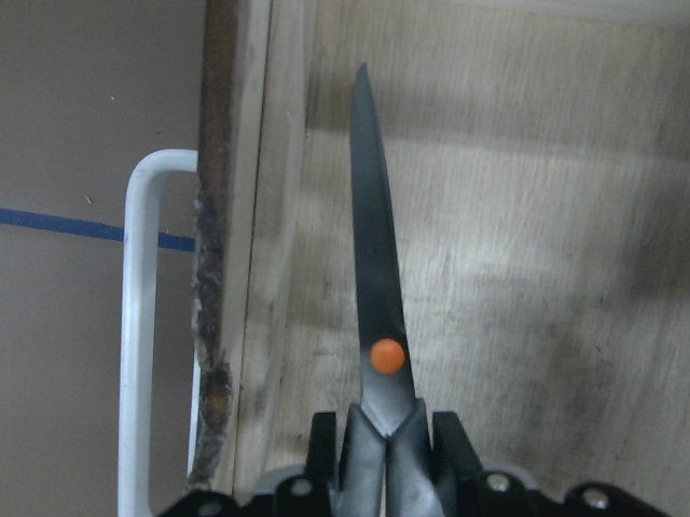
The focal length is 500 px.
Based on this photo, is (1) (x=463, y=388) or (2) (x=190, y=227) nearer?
(1) (x=463, y=388)

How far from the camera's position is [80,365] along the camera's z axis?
343mm

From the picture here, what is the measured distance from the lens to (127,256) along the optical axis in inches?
6.93

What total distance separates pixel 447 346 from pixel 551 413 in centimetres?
5.6

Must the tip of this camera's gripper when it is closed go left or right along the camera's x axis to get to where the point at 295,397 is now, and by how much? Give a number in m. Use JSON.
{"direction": "left", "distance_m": 0.035}

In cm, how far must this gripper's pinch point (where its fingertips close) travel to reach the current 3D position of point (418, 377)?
6.3

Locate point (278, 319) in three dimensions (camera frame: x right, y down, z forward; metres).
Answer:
(-0.027, 0.023, 0.197)

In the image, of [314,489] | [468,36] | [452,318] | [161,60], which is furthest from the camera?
[161,60]

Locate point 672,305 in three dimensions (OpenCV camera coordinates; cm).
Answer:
(13.7, 1.9, 20.9)

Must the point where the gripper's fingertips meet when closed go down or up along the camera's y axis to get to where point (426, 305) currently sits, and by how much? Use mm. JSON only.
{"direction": "up", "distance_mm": 39}

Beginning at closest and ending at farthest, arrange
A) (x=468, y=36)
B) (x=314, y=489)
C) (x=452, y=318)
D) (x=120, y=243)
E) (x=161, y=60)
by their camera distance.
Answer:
(x=314, y=489) → (x=468, y=36) → (x=452, y=318) → (x=161, y=60) → (x=120, y=243)

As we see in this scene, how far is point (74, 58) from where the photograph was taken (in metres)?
0.301

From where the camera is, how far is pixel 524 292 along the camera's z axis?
8.29 inches

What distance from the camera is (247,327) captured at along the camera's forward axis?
18.3cm

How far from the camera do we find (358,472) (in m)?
0.136

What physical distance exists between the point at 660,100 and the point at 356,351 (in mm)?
159

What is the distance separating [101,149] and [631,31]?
290 mm

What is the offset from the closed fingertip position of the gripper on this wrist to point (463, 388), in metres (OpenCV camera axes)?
(0.039, -0.002, 0.059)

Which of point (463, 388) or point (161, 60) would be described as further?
point (161, 60)

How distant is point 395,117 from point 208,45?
0.283 ft

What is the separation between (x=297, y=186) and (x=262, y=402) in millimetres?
85

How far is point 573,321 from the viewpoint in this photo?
212 millimetres

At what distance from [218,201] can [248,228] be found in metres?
0.027

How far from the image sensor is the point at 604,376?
0.216 m

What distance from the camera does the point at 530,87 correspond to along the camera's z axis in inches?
7.66

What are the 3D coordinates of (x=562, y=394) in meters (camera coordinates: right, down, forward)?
(0.094, 0.059, 0.219)
